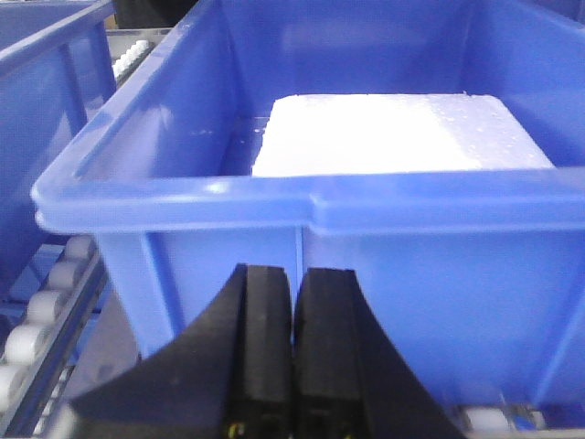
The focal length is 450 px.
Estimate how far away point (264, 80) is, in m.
0.607
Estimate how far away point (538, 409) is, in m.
0.267
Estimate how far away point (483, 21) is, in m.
0.538
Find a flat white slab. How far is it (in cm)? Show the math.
Position in the image: (402, 136)
Opposite edges: (262, 137), (523, 128)
Apparent size = √((523 − 262)² + (137 − 128)²) = 261 px
Actual size ≈ 23.5 cm
Depth = focal length × actual size ÷ apparent size = 450 × 23.5 ÷ 261 = 40.5 cm
